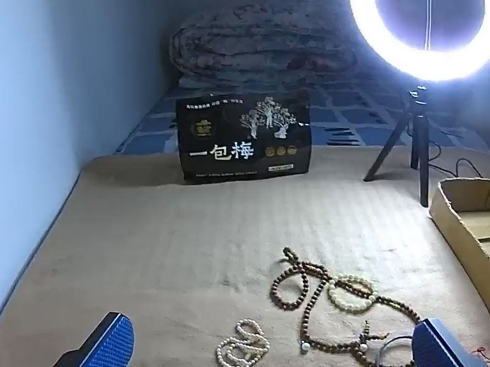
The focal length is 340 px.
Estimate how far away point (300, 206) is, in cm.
54.8
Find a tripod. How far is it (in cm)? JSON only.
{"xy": [427, 3], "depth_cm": 38.9}
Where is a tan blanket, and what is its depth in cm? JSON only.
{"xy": [170, 271], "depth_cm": 43.5}
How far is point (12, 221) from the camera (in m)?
0.420
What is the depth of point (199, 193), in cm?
58.4
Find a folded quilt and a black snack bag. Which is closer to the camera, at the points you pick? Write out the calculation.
Folded quilt: pixel (263, 41), depth: about 112.1 cm
Black snack bag: pixel (244, 137), depth: about 58.3 cm
Comparison: 58.3 < 112.1
Closer to the camera: black snack bag
